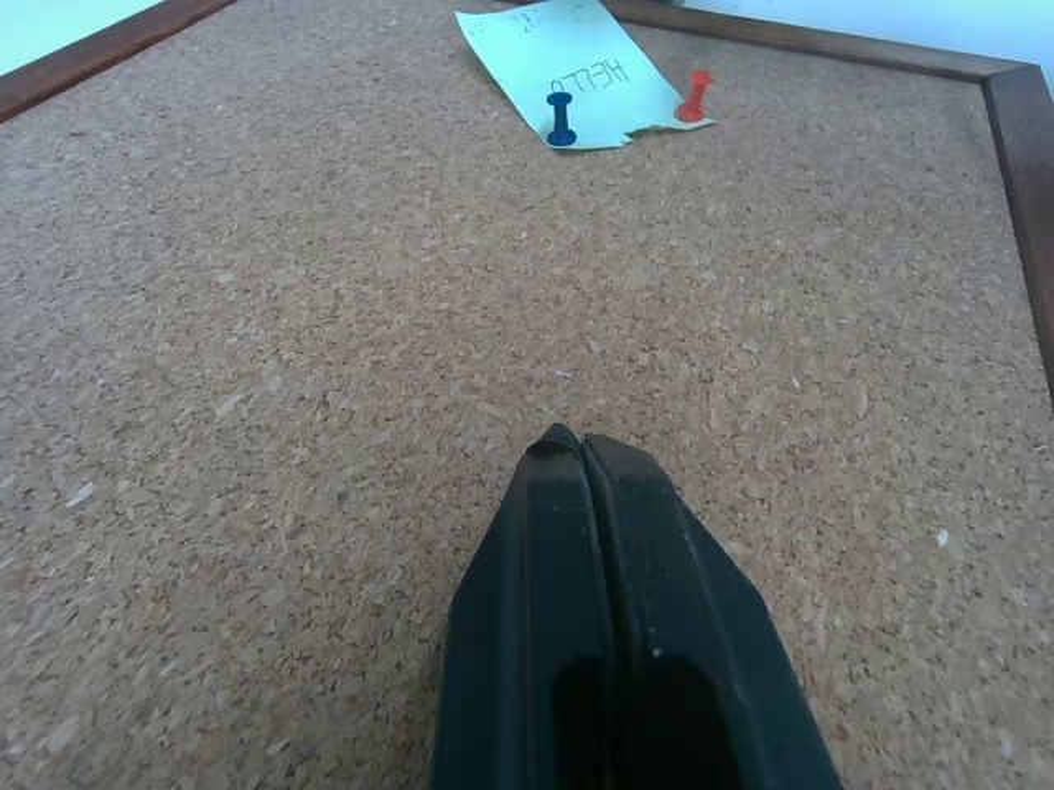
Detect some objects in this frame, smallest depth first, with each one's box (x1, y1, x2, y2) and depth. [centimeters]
blue push pin: [547, 92, 576, 146]; 17.3 cm
red push pin: [675, 69, 713, 123]; 18.4 cm
light green paper note: [456, 0, 713, 150]; 20.4 cm

